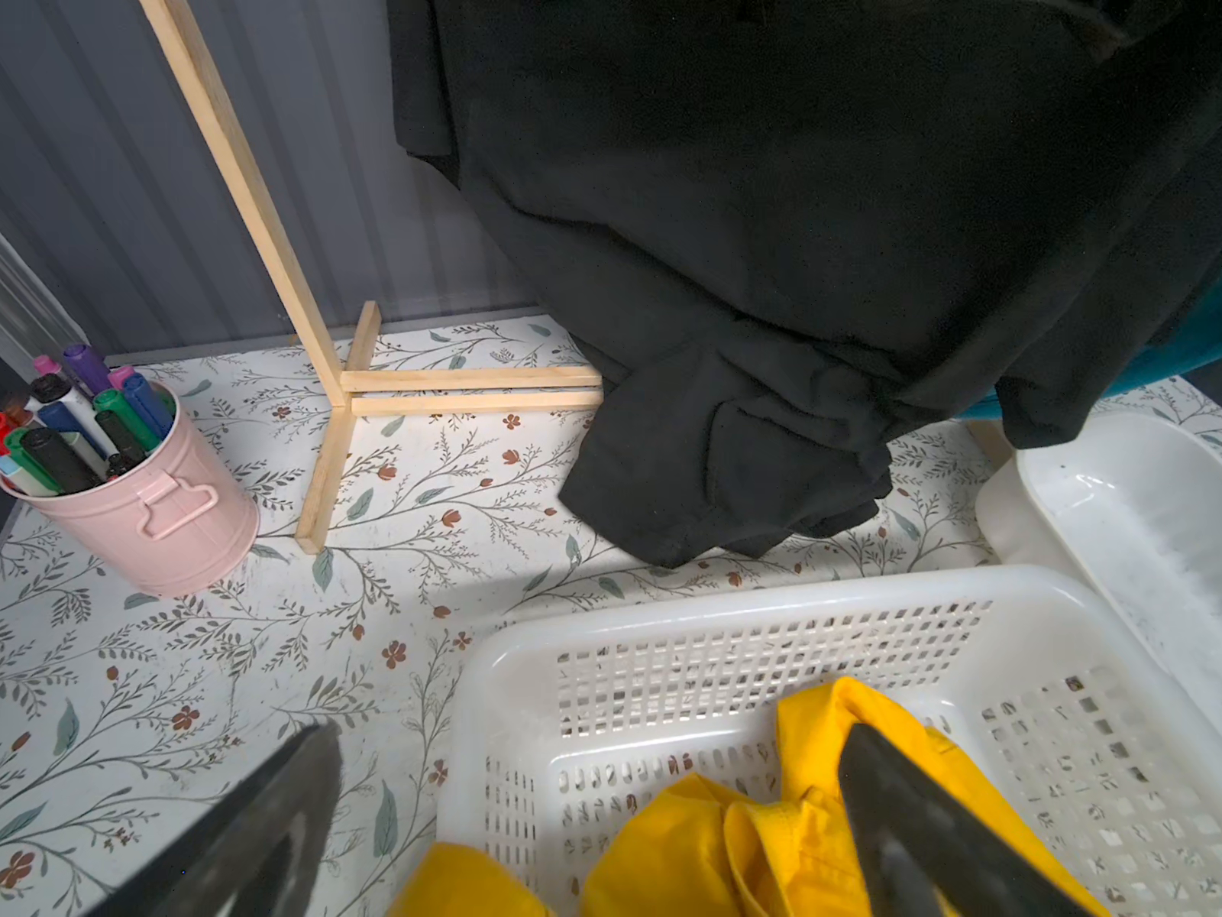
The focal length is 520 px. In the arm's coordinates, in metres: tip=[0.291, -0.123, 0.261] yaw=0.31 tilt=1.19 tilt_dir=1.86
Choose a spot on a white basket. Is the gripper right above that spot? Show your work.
White basket: at (601, 701)
Where the gripper would land: (559, 871)
Gap right in the image ≈ 0.020 m
Gap up in the image ≈ 0.066 m
Image right, in the arm's axes = (cos(yaw), sin(yaw)) = (cos(0.31), sin(0.31)) = (0.952, 0.305)
Image up, in the arm's axes = (-sin(yaw), cos(yaw)) = (-0.305, 0.952)
Move = gap right × image right + gap up × image up = 0.020 × (0.952, 0.305) + 0.066 × (-0.305, 0.952) = (-0.001, 0.069) m
Target = tip + move = (0.291, -0.123) + (-0.001, 0.069) = (0.290, -0.054) m
Distance to move = √((-0.001)² + 0.069²) = 0.069 m
Lined up (within 0.02 m)? 0.069 ≥ 0.02, so no
